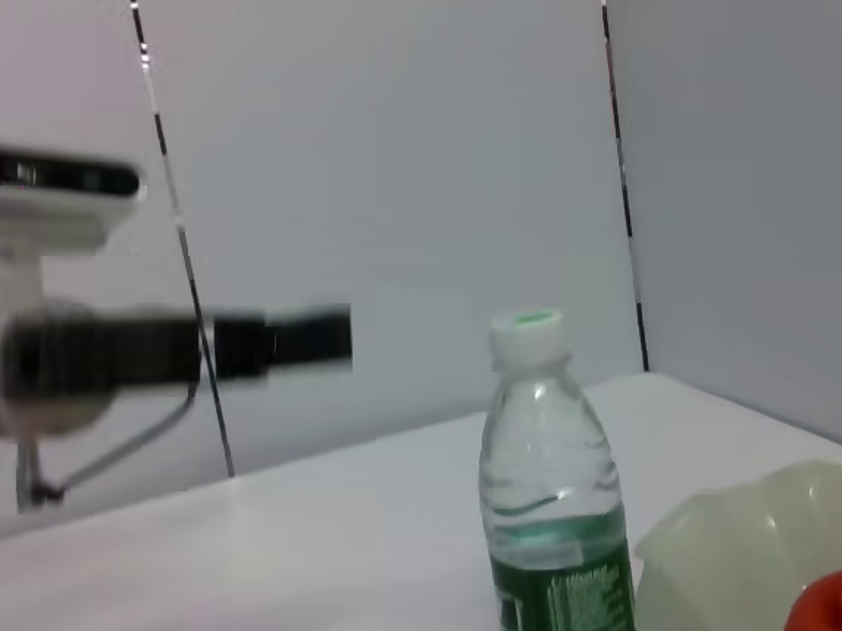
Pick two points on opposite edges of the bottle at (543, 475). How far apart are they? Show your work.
Physical size ≈ 5.7 cm
Edges: (479, 482), (616, 468)
Apparent size = √((616 - 479)² + (482 - 468)²) = 138 px
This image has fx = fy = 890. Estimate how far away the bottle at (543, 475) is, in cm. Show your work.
Depth = focal length × physical size / apparent size = 890 × 5.7 / 138 = 36.8 cm
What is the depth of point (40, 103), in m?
0.70
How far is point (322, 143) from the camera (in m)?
0.76
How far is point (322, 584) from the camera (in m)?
0.54
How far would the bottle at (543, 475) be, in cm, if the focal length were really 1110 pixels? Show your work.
Depth = focal length × physical size / apparent size = 1110 × 5.7 / 138 = 45.8 cm
